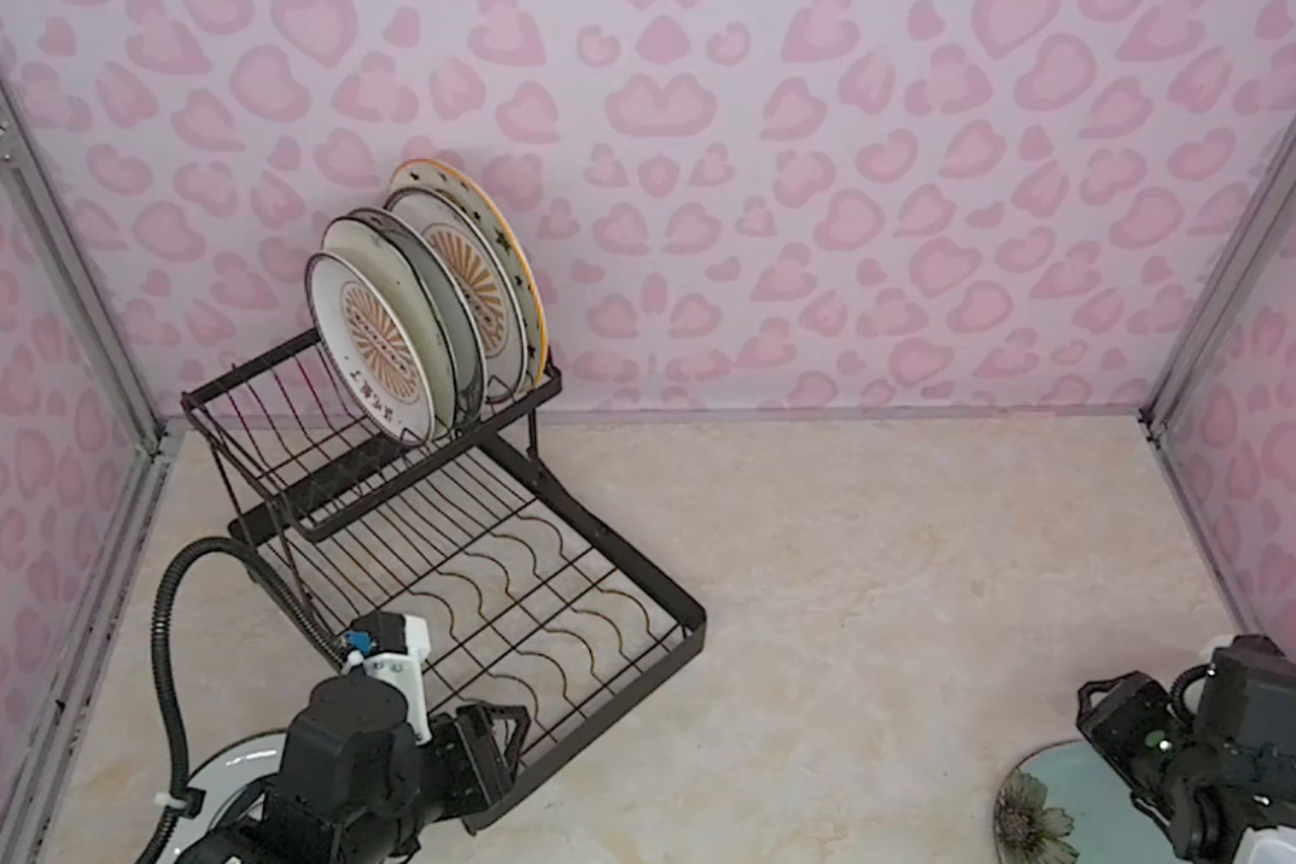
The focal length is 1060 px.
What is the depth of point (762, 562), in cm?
109.6
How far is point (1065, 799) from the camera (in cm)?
92.2
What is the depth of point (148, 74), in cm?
95.1
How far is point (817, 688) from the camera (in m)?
1.012
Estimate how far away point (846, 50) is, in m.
0.944
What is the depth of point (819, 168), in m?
1.032
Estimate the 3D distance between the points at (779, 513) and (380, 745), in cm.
65.5
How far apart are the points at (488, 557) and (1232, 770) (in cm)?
66.8
